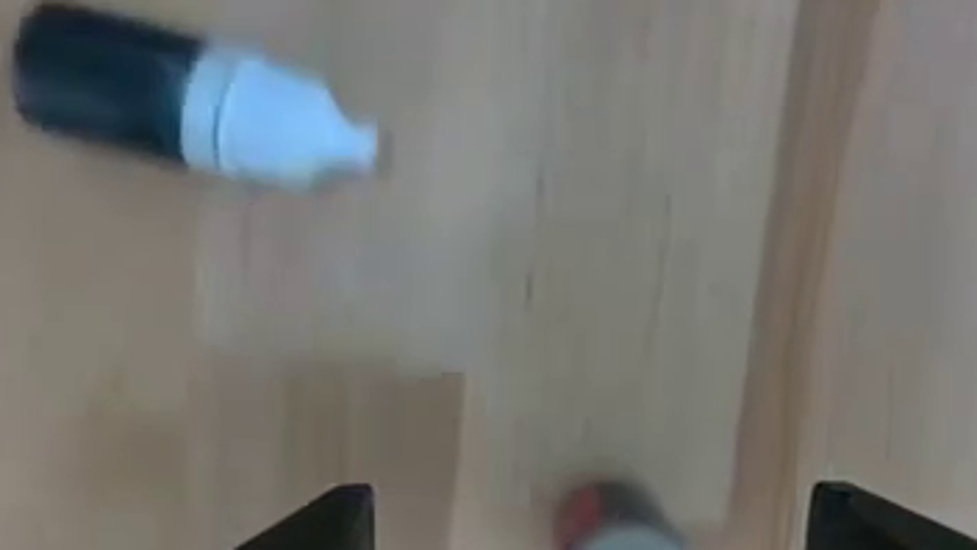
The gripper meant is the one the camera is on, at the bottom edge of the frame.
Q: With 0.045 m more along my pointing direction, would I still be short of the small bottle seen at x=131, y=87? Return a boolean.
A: false
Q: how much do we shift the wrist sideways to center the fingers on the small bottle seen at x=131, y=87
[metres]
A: left by 0.063 m
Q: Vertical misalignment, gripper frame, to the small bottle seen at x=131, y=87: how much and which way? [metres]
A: up by 0.050 m
